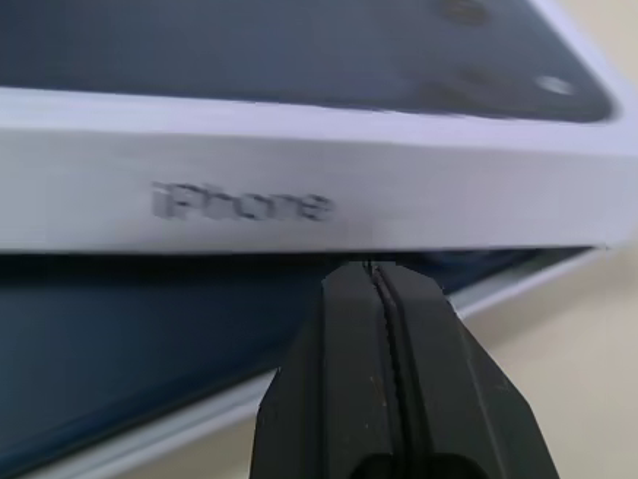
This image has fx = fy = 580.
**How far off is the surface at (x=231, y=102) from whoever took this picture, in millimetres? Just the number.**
95

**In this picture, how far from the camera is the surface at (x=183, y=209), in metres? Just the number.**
0.097

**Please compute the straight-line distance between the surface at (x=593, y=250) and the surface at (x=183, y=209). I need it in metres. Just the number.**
0.102

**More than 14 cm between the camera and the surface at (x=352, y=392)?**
no

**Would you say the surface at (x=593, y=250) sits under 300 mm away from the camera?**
yes

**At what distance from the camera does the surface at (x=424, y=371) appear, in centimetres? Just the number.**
6.6

